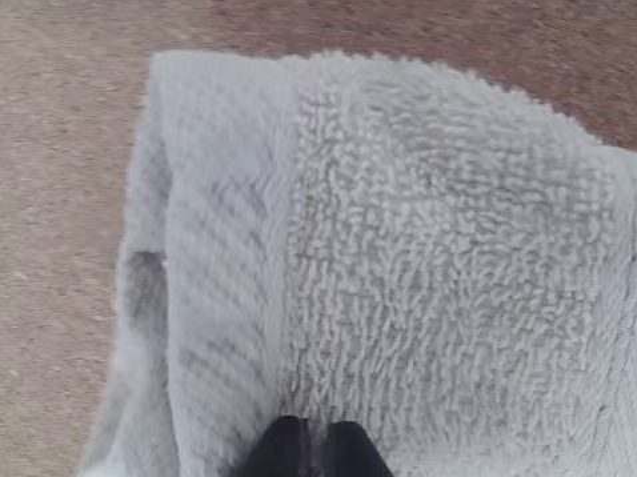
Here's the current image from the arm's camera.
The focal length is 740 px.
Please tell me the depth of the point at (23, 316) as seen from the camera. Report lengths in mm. The depth is 141 millimetres.
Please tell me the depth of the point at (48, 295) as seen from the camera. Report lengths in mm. The depth is 140 millimetres.
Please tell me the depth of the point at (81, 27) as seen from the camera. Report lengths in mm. The depth is 135 millimetres.
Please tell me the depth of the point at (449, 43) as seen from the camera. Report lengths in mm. The depth is 136 millimetres.
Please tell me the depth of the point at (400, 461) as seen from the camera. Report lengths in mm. The depth is 110 millimetres.
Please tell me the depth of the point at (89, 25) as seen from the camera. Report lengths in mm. The depth is 134 millimetres.
